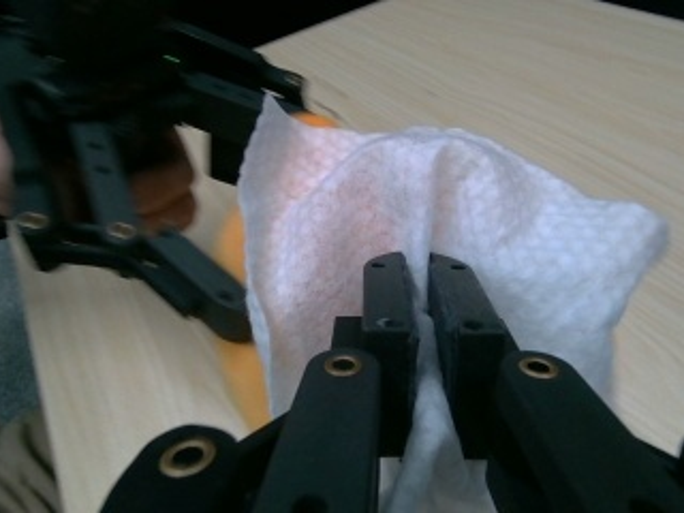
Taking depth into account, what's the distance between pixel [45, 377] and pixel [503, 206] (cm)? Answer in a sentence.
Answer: The distance is about 25.5 centimeters.
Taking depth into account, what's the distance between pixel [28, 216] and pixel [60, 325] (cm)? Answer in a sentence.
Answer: The distance is about 17.8 centimeters.
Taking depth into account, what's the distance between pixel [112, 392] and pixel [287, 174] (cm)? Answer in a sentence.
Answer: The distance is about 17.3 centimeters.
